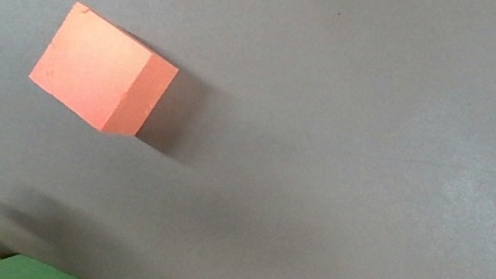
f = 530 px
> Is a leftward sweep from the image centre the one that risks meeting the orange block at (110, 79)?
yes
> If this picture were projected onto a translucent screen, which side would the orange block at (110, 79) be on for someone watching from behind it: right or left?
right
